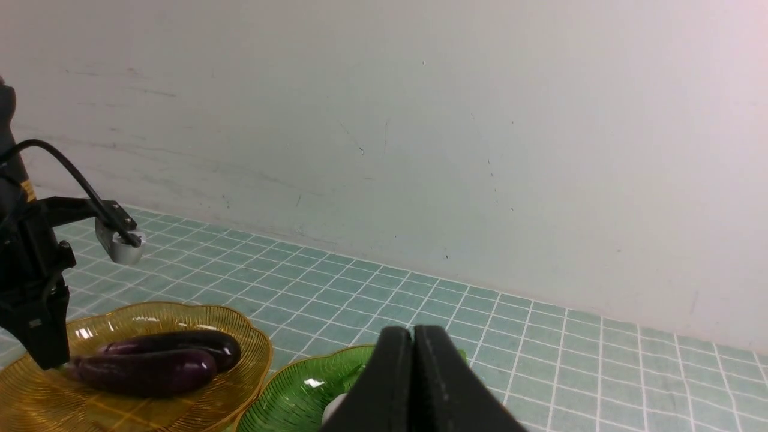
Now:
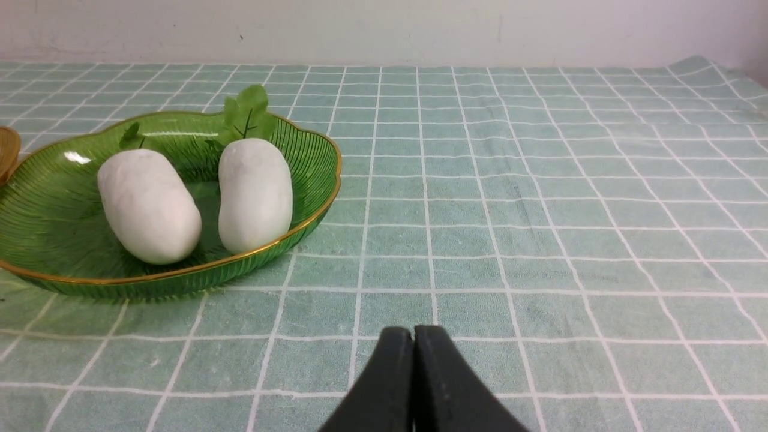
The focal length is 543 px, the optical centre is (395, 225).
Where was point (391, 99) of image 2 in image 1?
[572, 356]
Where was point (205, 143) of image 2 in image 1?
hidden
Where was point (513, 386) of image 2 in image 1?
out of view
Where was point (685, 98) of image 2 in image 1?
out of view
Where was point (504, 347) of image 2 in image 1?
out of view
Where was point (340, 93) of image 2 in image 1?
[524, 335]
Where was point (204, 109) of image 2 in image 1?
[406, 328]
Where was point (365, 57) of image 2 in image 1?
[552, 296]
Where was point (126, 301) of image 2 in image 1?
out of view
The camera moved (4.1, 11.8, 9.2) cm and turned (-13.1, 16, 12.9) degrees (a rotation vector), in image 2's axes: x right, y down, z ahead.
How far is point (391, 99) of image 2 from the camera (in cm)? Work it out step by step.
In image 1: (572, 356)
Lens distortion: small
Corrected for the turn = (572, 356) rotated by (13.1, -16, -12.9) degrees = (422, 203)
Shift in y = 203 − 99 = 104 px
Pixels from centre = 203 − 225 = -22 px
Depth = (focal length × move down − pixels from centre × move ahead) ÷ shift = (543 × 11.8 − (-22) × 9.2) ÷ 104 = (6407.4 − (-202.4)) ÷ 104 = 6609.8 ÷ 104 = 63.6 cm
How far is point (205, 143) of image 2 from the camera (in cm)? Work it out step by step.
In image 1: hidden, so can't triangulate
Estimated depth ≈ 47.9 cm
